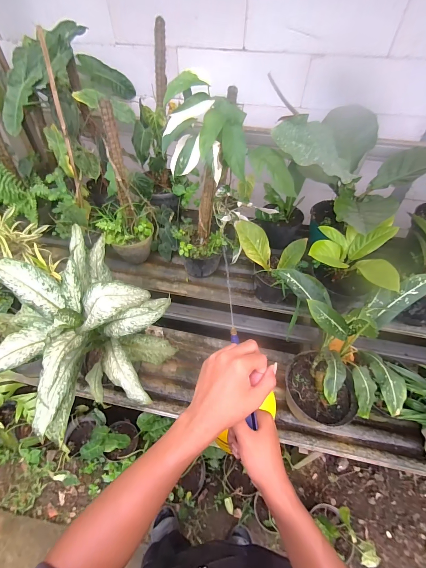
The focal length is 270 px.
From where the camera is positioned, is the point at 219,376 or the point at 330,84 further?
the point at 330,84

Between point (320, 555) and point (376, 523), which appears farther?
point (376, 523)

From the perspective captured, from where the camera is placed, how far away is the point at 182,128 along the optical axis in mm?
711

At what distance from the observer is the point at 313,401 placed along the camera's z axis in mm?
943

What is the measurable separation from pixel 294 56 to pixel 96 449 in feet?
6.26

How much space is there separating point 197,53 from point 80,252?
3.810ft

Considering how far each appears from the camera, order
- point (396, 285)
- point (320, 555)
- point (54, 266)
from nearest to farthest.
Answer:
point (320, 555) → point (396, 285) → point (54, 266)

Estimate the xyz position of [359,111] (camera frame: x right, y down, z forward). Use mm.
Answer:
(511, -601, 945)

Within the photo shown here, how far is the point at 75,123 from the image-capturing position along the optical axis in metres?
0.99

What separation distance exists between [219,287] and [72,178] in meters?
0.65

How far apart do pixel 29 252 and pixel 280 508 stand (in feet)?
3.19

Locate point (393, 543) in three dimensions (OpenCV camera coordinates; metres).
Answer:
(0.751, 1.075, 1.123)

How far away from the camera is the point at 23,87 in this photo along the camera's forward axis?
32.83 inches

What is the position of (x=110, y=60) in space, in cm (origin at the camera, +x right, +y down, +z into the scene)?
(-50.9, -110.7, 134.4)

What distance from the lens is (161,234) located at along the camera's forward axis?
1.05 m

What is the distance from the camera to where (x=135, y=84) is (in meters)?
1.40

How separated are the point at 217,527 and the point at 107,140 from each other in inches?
59.18

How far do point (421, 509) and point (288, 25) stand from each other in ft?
7.13

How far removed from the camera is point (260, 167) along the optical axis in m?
0.74

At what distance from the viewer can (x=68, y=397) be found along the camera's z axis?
64.1 cm

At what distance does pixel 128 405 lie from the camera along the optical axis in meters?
1.07

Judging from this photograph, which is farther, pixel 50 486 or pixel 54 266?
pixel 50 486

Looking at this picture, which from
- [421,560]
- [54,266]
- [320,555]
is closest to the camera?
[320,555]
